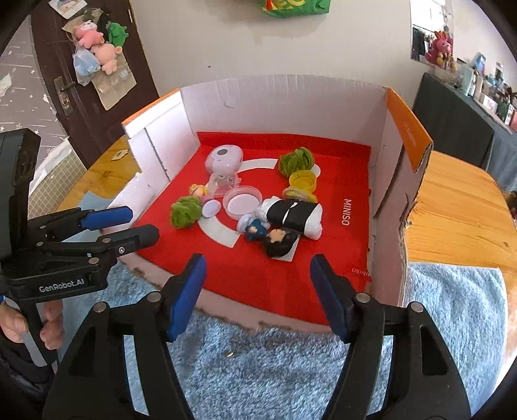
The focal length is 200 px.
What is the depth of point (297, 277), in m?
0.150
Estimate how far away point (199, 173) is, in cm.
26.7
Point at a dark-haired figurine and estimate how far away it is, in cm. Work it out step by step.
Location: (279, 242)
Edges: (263, 243), (294, 243)
Apparent span = 294 - 263 = 31 px
Real span ≈ 2.5 cm
Distance from the camera = focal length · real span / apparent span = 200 · 2.5 / 31 = 16.1 cm
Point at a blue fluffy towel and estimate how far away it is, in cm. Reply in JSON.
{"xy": [277, 373], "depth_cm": 10.6}
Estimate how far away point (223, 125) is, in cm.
27.1
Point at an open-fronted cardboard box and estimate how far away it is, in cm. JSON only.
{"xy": [167, 133], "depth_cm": 24.7}
